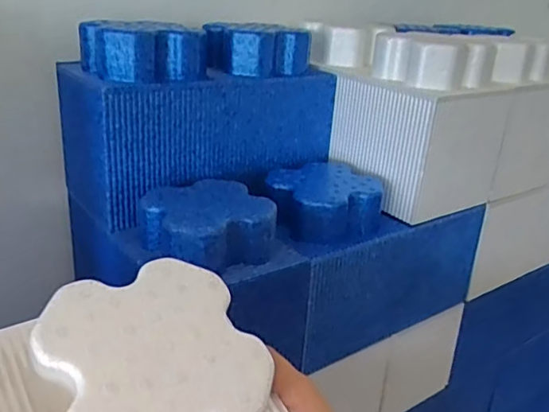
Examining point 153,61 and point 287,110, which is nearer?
point 153,61

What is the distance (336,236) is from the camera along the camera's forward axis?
57.3cm

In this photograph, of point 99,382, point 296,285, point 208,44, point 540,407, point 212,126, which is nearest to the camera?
point 99,382

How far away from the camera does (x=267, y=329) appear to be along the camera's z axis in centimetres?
53.2

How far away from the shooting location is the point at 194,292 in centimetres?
33.4

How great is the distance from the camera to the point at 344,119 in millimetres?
683

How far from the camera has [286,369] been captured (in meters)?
0.362

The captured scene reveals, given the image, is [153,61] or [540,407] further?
[540,407]

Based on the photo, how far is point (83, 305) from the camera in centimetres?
30.4

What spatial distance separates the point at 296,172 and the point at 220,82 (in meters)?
0.135

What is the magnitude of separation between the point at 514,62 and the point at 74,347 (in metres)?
0.601

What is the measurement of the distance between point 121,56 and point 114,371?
349mm

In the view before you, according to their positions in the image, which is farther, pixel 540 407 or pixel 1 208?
pixel 540 407

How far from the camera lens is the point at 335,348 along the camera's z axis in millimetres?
625

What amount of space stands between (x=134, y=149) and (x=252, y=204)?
136mm

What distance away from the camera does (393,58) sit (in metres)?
0.619

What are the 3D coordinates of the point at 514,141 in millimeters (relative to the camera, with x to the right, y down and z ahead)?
(299, -80, 675)

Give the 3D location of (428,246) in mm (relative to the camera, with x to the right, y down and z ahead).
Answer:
(187, 49, 658)

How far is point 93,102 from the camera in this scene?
1.732 ft

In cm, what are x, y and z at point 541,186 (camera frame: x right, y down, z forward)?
(38.7, -2.8, 78.4)

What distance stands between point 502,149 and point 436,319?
9.57 inches

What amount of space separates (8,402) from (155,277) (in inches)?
4.14

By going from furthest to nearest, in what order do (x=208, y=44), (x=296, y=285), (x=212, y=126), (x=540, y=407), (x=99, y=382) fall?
(x=540, y=407), (x=208, y=44), (x=212, y=126), (x=296, y=285), (x=99, y=382)
